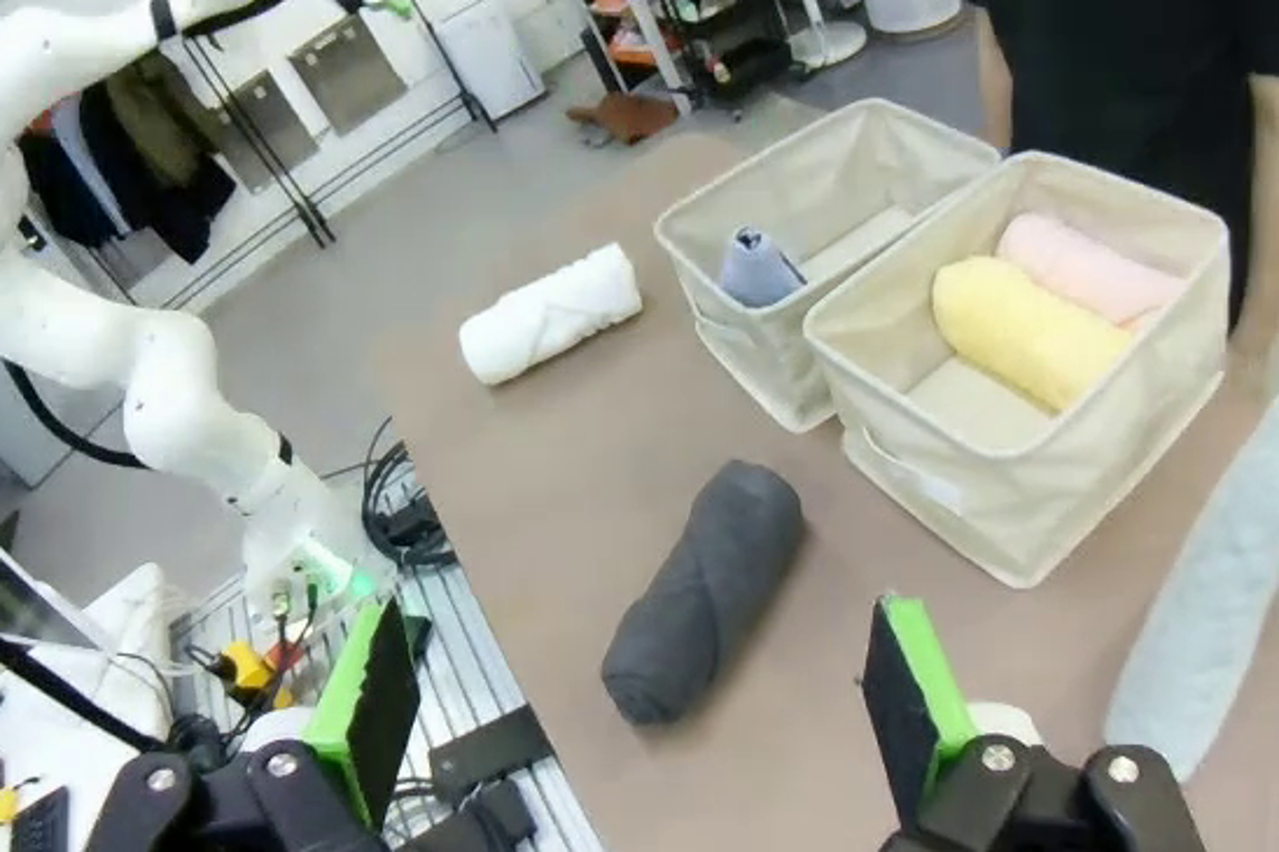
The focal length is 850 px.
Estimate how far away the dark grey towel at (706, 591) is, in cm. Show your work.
True size: about 20.8 cm
Opposite edges: (629, 720), (776, 476)
Size in pixels = sqrt((776 - 629)^2 + (720 - 476)^2) = 285 px
Depth = focal length * true size / size in pixels = 850 * 20.8 / 285 = 62.0 cm
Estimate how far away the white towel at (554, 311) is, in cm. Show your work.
True size: about 21.4 cm
Opposite edges: (464, 359), (634, 271)
Size in pixels = sqrt((634 - 464)^2 + (359 - 271)^2) = 191 px
Depth = focal length * true size / size in pixels = 850 * 21.4 / 191 = 95.2 cm
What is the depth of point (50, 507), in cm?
334.5
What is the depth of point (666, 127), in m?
3.359
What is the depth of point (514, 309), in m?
0.944
